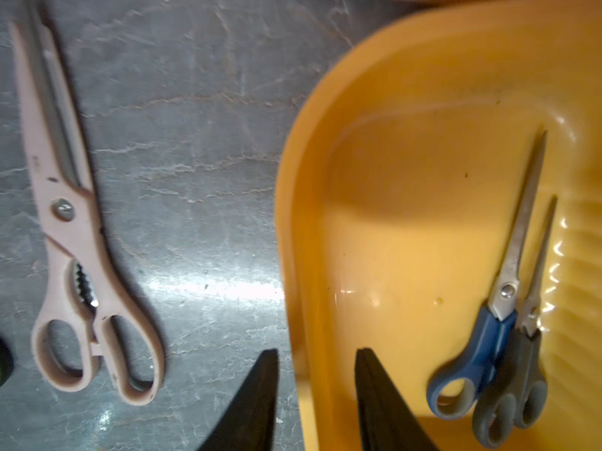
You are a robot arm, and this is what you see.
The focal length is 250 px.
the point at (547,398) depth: 15.0 centimeters
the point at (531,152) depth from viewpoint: 12.5 centimeters
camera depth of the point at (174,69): 12.7 centimeters
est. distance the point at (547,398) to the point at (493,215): 11.6 centimeters
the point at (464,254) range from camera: 14.2 centimeters
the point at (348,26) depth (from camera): 11.9 centimeters
